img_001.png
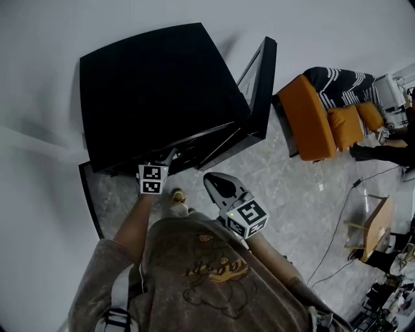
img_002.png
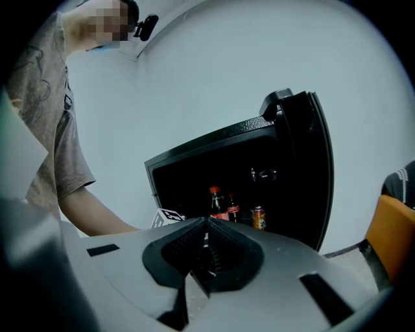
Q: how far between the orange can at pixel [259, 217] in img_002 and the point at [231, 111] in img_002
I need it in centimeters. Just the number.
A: 56.7
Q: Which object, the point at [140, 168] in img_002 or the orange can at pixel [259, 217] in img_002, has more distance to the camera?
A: point at [140, 168] in img_002
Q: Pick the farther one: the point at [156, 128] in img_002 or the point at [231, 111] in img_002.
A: point at [156, 128] in img_002
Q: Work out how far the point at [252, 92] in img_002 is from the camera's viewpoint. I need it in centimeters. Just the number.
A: 45.4
